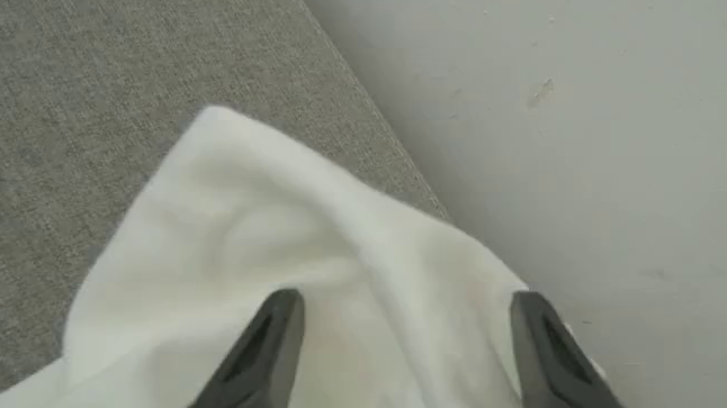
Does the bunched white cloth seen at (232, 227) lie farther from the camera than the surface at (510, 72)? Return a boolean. False
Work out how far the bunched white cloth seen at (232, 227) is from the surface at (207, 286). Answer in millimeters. Around 15 mm, point to point.
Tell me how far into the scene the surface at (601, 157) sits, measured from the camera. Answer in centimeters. Depth: 24.8 cm.
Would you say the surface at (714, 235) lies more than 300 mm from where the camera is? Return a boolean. False
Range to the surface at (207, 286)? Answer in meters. Roughly 0.124 m from the viewpoint.
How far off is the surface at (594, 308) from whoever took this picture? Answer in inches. The surface at (594, 308) sits about 11.4 in away.
